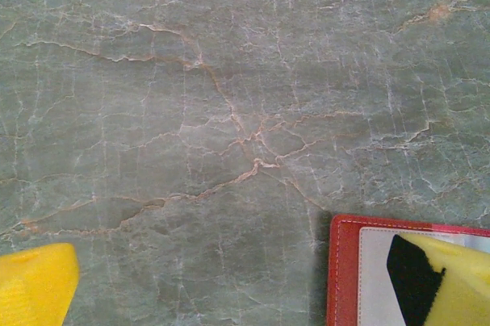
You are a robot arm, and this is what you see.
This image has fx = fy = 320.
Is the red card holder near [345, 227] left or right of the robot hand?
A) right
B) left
A) right
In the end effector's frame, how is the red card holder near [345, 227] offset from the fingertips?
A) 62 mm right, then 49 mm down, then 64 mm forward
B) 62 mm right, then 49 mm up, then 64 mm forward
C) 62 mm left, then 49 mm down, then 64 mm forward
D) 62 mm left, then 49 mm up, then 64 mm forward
A) 62 mm right, then 49 mm down, then 64 mm forward
